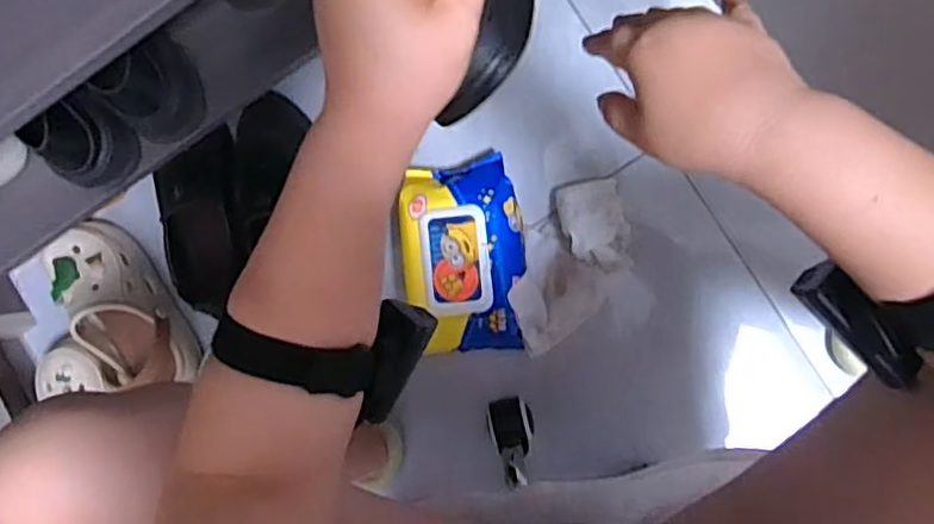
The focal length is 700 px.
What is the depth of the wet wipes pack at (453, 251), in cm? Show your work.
Opposite edges: (483, 151), (500, 350)
Real size ≈ 22.0 cm
Apparent size = √((500 − 483)² + (350 − 151)²) = 200 px
Depth = focal length × real size / apparent size = 700 × 22.0 / 200 = 77.0 cm
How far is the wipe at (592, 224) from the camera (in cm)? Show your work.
Opposite edges: (581, 181), (608, 272)
Real size ≈ 10.3 cm
Apparent size = √((608 − 581)² + (272 − 181)²) = 95 px
Depth = focal length × real size / apparent size = 700 × 10.3 / 95 = 75.9 cm
